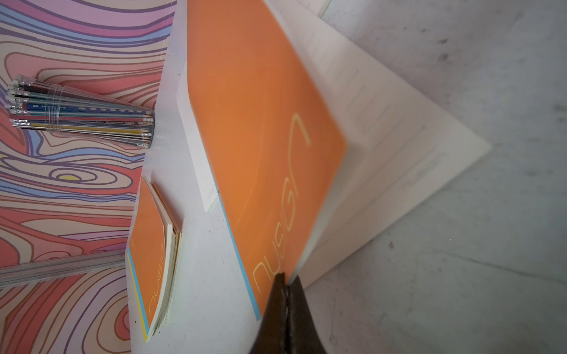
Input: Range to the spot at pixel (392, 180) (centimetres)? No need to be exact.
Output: Approximately 9 cm
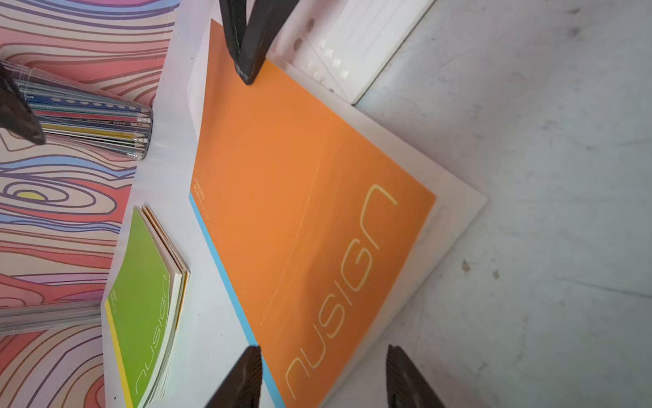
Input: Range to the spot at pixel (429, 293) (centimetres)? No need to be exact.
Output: Approximately 11 cm
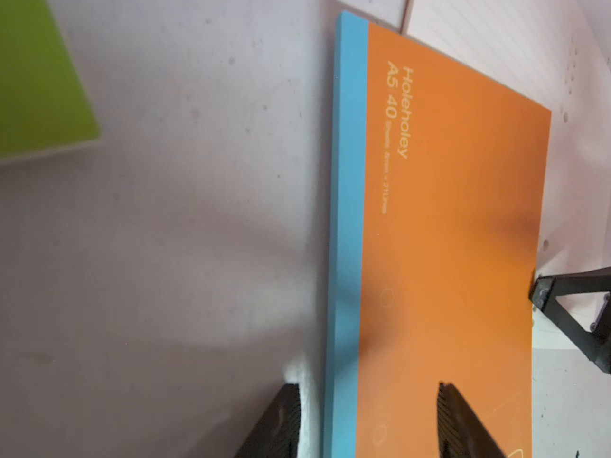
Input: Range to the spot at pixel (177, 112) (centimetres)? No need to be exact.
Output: Approximately 8 cm
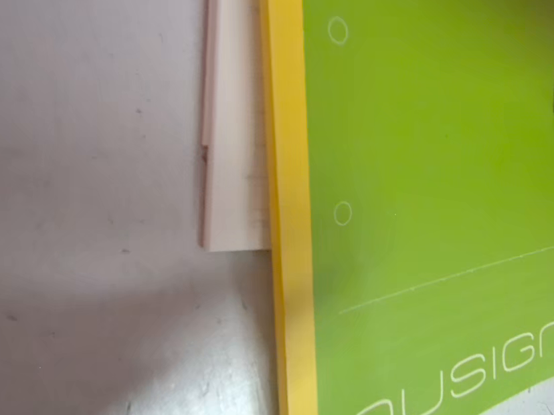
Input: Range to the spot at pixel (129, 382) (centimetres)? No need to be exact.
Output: Approximately 12 cm
